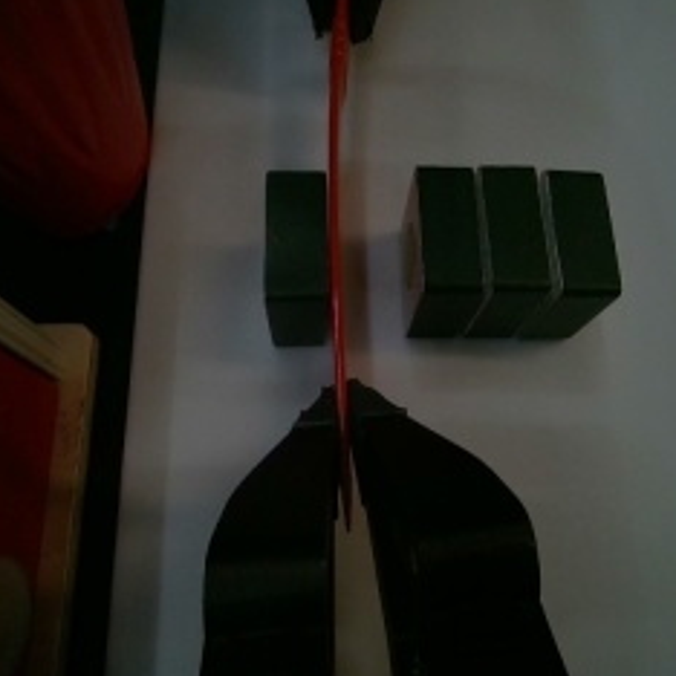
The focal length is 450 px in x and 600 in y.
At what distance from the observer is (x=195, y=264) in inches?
6.71

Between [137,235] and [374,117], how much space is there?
0.104 meters

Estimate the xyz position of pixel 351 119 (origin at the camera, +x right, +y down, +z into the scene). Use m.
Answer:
(0.006, -0.070, 0.190)

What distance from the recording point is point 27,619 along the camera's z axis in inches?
5.00

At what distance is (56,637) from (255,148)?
0.145m

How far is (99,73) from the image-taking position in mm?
137

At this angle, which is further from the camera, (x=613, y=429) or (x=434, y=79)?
(x=434, y=79)

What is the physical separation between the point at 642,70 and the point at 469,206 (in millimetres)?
127

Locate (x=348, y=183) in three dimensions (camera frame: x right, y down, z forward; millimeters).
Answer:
(4, -47, 181)

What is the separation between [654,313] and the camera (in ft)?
0.550

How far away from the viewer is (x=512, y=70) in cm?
19.9

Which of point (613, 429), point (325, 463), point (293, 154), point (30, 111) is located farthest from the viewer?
point (293, 154)

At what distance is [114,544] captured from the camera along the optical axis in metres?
0.143

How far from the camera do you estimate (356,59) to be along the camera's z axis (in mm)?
199

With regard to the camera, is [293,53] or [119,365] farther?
[293,53]

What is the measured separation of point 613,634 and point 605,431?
1.92 inches

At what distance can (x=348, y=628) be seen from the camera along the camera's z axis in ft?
0.451

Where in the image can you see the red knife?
(336, 200)
